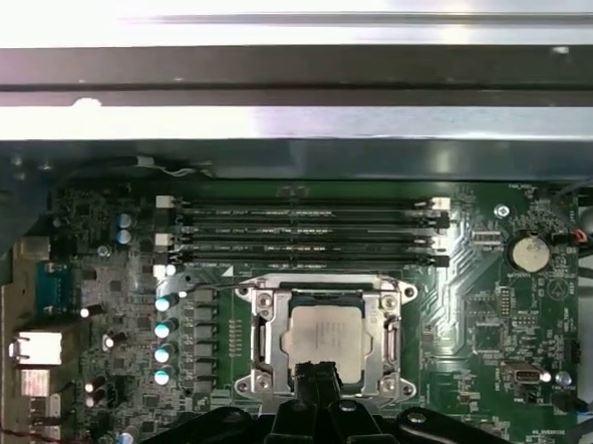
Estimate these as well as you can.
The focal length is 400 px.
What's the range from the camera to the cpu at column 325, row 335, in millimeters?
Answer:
219 millimeters.
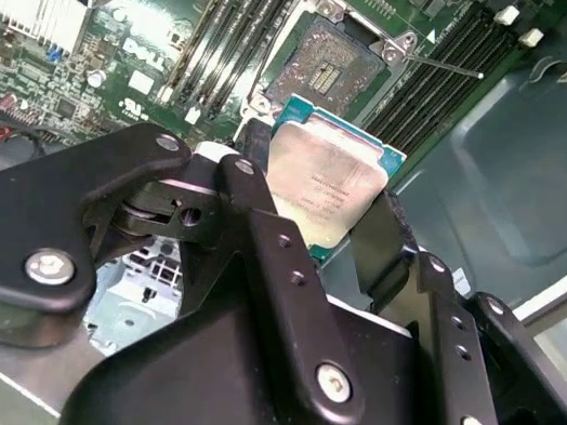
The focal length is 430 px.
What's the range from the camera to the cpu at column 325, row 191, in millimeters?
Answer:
147 millimeters.
